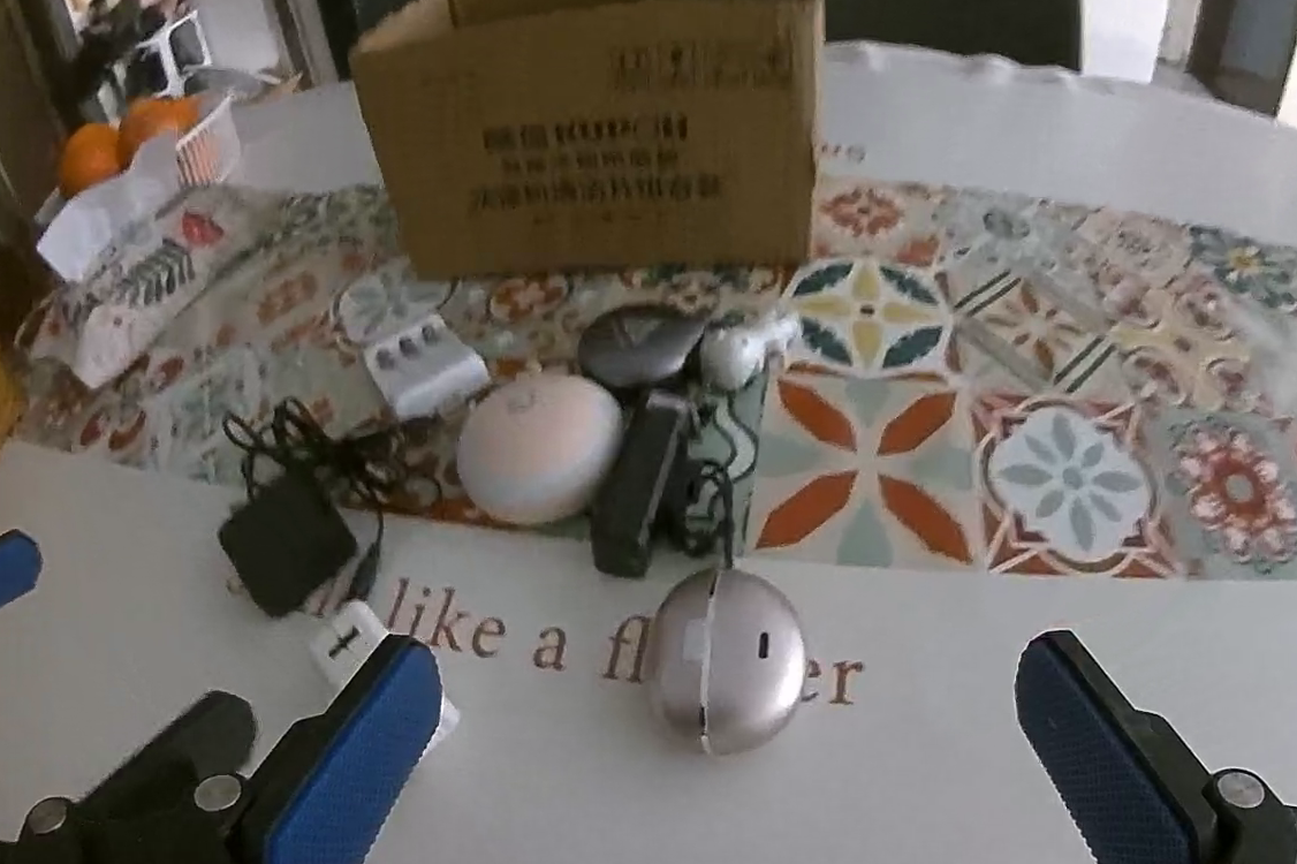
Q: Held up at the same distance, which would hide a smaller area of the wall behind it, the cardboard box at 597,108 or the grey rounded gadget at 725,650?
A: The grey rounded gadget
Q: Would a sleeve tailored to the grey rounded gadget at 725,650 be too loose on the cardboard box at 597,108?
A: No
